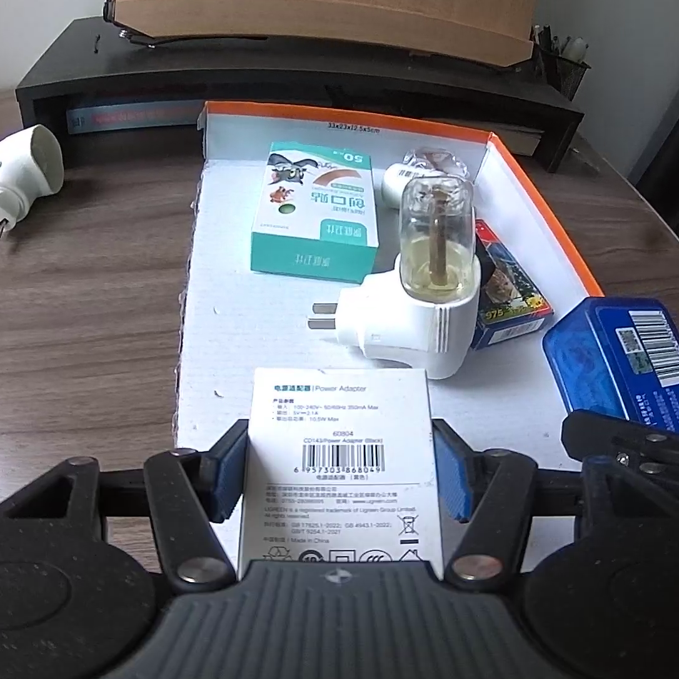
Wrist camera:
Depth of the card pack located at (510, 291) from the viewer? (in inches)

10.6 inches

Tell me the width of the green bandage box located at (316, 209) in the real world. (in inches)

2.7 inches

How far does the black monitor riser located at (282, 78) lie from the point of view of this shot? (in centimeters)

30.3 centimeters

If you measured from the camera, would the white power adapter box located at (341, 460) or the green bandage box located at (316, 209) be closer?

the white power adapter box

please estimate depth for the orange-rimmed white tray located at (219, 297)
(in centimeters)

25.1 centimeters

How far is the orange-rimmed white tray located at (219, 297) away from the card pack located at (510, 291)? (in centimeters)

17.1 centimeters

